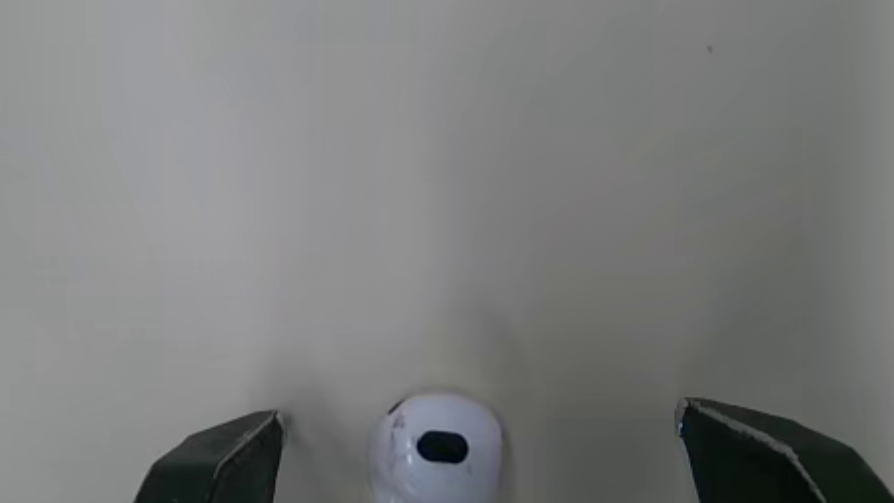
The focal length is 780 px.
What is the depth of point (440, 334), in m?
0.100
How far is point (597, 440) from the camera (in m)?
0.104
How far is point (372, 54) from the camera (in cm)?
9.2
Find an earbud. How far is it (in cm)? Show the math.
Location: (440, 442)
Edge pixels: (374, 497), (493, 497)
Size in pixels = 493 - 374 = 119 px
Actual size ~ 1.6 cm
Depth = focal length * actual size / size in pixels = 780 * 1.6 / 119 = 10.5 cm
